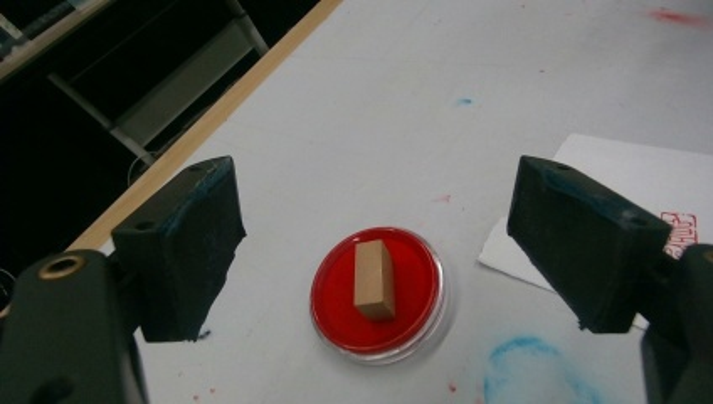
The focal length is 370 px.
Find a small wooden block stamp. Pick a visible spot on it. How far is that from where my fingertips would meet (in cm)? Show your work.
Where the fingertips would meet: pixel (372, 186), depth ≈ 10.8 cm
Small wooden block stamp: pixel (375, 280), depth ≈ 17.9 cm
Forward = object depth - fingertip depth = 17.9 - 10.8 = 7.1 cm
Right of the fingertips ≈ 0.5 cm
Down from the fingertips ≈ 4.3 cm
Total distance = sqrt(forward^2 + right^2 + down^2) = sqrt(7.1^2 + 0.5^2 + 4.3^2) = 8.3 cm
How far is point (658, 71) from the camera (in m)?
0.235
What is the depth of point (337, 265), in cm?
22.5
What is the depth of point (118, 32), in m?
1.354
